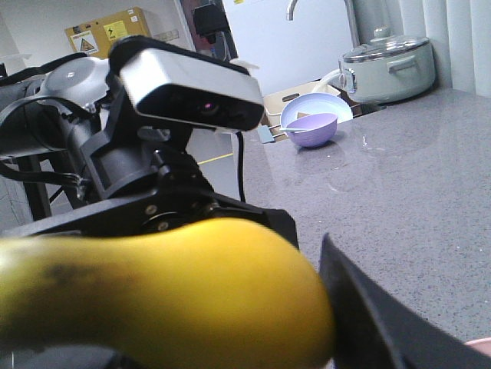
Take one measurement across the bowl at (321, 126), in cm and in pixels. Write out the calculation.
Real span ≈ 12.2 cm
Opposite edges: (287, 136), (336, 126)
Span in pixels = √((336 - 287)² + (136 - 126)²) = 50 px
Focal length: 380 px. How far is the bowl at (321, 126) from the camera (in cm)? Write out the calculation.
Distance = focal length × real span / span in pixels = 380 × 12.2 / 50 = 92.7 cm
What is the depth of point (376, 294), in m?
0.079
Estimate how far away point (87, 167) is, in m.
0.217
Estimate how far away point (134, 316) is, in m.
0.062
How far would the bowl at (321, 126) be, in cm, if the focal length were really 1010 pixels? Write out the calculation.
Distance = focal length × real span / span in pixels = 1010 × 12.2 / 50 = 246.4 cm
